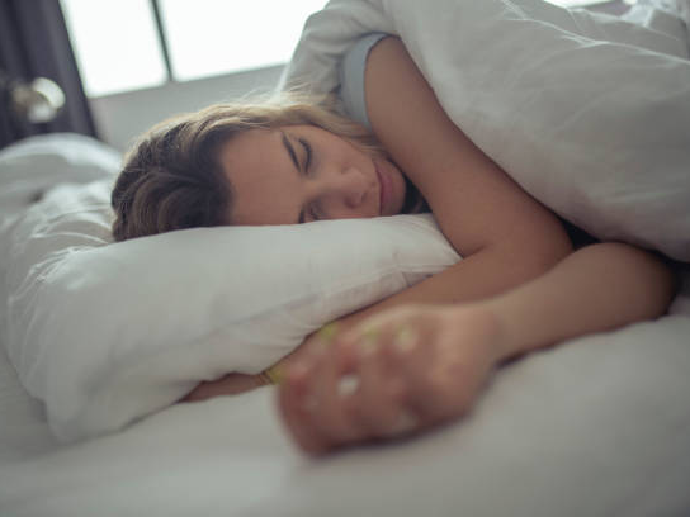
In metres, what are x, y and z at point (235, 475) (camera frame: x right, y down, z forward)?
(-0.08, 0.16, 0.35)

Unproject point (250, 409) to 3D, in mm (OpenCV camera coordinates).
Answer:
(-89, 142, 448)

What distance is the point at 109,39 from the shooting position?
2456 millimetres

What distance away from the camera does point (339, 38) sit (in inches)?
30.8

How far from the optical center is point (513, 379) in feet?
1.20

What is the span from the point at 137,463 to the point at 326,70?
26.1 inches

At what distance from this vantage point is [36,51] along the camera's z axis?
218cm

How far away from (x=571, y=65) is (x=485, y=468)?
17.2 inches

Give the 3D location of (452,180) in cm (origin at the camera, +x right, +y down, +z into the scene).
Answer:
(14, -10, 63)

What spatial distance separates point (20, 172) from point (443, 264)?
1.31 metres

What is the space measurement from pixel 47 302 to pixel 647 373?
22.5 inches

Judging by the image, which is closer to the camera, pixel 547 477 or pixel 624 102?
pixel 547 477

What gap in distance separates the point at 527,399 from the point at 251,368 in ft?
0.96

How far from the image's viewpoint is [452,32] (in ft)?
2.03

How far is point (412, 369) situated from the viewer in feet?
0.94

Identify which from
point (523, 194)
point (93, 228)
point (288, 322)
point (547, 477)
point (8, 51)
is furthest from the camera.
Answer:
point (8, 51)

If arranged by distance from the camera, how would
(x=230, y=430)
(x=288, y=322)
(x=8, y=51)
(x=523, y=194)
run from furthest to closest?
(x=8, y=51)
(x=523, y=194)
(x=288, y=322)
(x=230, y=430)

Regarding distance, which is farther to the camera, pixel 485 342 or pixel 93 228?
pixel 93 228

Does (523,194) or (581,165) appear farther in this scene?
(523,194)

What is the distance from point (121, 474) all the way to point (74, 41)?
2480 mm

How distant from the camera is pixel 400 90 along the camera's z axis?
27.8 inches

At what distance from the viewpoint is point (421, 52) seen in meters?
0.64

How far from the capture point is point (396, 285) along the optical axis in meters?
0.57
